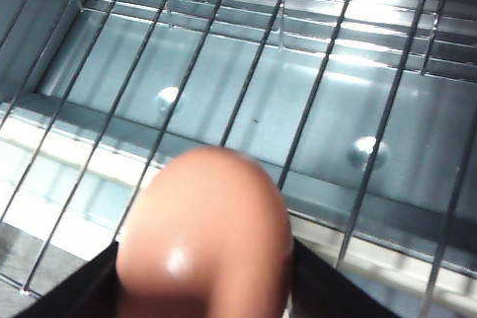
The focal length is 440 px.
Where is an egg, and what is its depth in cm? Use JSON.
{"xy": [204, 259], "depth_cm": 8.9}
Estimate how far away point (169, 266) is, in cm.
9.0
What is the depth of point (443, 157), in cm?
17.7
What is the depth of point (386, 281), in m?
0.16
